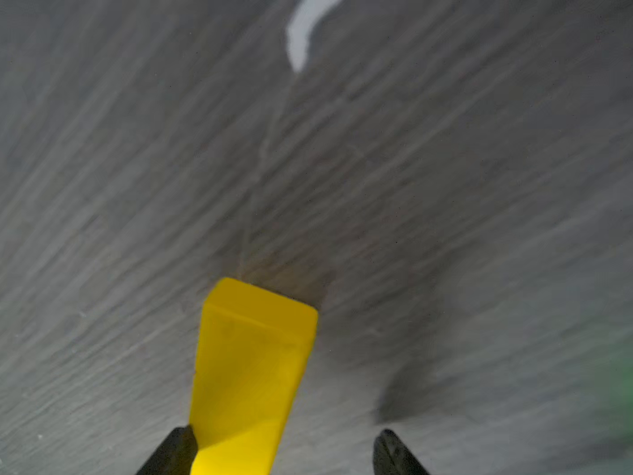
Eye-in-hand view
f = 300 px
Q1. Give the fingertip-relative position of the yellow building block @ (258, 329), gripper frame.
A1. 1.0 centimetres left, then 4.4 centimetres up, then 0.4 centimetres back.

